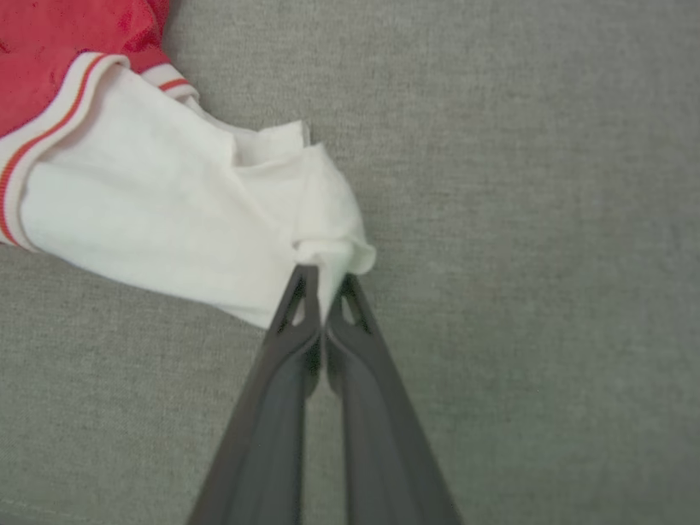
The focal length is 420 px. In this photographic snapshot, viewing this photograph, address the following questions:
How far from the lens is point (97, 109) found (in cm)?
13.1

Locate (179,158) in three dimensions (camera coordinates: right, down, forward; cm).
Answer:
(-5.4, -3.3, 12.7)

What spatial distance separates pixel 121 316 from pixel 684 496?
0.630 ft

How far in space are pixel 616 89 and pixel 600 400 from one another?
10.8 cm

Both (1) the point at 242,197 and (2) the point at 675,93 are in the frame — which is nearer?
(1) the point at 242,197

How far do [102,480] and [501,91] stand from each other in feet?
0.65

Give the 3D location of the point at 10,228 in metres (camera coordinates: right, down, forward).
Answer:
(-0.108, -0.011, 0.123)

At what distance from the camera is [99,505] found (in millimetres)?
138

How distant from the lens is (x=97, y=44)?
0.15 meters

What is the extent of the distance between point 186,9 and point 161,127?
0.07 m

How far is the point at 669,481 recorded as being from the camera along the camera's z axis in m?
0.13

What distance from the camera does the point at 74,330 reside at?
5.72 inches

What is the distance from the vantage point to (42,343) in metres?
0.15

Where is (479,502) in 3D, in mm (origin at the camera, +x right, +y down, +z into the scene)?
(40, 75, 134)

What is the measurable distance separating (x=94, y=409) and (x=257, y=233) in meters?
0.09

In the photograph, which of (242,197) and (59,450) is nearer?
(242,197)

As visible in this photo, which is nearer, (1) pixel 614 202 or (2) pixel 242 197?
(2) pixel 242 197

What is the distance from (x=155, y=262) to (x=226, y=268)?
0.074ft

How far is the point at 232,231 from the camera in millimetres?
119

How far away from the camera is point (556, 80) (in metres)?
0.15

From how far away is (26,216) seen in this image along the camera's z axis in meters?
0.12
